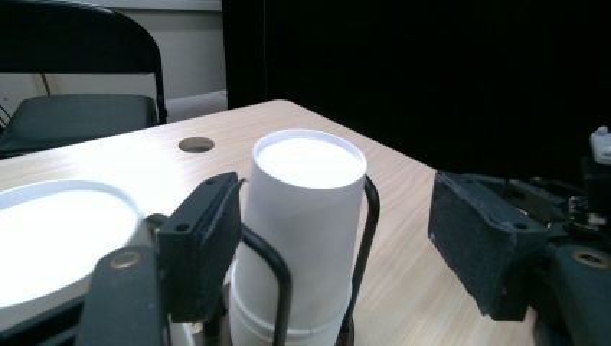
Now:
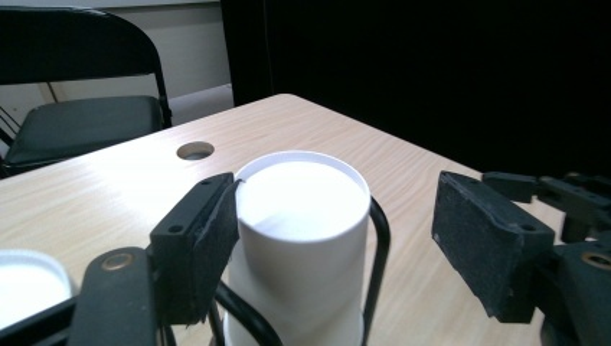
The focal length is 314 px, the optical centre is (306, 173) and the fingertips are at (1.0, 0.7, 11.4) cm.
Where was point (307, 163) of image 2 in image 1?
[310, 140]
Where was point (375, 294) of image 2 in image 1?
[361, 273]
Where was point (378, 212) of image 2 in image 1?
[371, 188]
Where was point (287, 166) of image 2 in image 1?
[291, 143]
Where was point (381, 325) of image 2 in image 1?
[365, 303]
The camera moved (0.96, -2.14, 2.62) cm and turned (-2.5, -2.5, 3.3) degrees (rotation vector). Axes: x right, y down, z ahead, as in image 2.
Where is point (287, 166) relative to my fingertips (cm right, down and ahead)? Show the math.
In image 1: (291, 143)
Lens distortion: small
Without the rotation = (291, 143) rotated by (2.5, 2.5, -3.3) degrees = (303, 130)
Shift in y = 130 - 166 = -36 px
Pixels from centre = 130 - 173 = -43 px
Depth = (focal length * move down - pixels from centre * move ahead) / shift = (314 * (-2.14) - (-43) * 2.62) / (-36) = (-671.96 - (-112.66)) / (-36) = -559.3 / (-36) = 15.5 cm
Right of the camera = (x - centre x) * depth / focal length = (287 - 306) * 15.5 / 314 = -0.9 cm
Down from the camera = (y - centre y) * depth / focal length = (166 - 173) * 15.5 / 314 = -0.3 cm
Offset = (right, down, depth) - fingertips = (-0.9, -0.3, 15.5) - (1.0, 0.7, 11.4) = (-1.9, -1.0, 4.1) cm
Between the fingers? no
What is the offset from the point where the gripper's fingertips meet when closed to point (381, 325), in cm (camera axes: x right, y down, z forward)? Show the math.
In image 1: (365, 303)
Lens distortion: small
Without the rotation = (365, 303) rotated by (2.5, 2.5, -3.3) degrees = (385, 284)
Shift in y = 284 - 325 = -41 px
Pixels from centre = 284 - 173 = 111 px
Depth = (focal length * move down - pixels from centre * move ahead) / shift = (314 * (-2.14) - 111 * 2.62) / (-41) = (-671.96 - 290.82) / (-41) = -962.78 / (-41) = 23.5 cm
Right of the camera: about 5.7 cm
Down from the camera: about 11.5 cm
Offset = (right, down, depth) - fingertips = (5.7, 11.5, 23.5) - (1.0, 0.7, 11.4) = (4.7, 10.8, 12.1) cm
Between the fingers? no
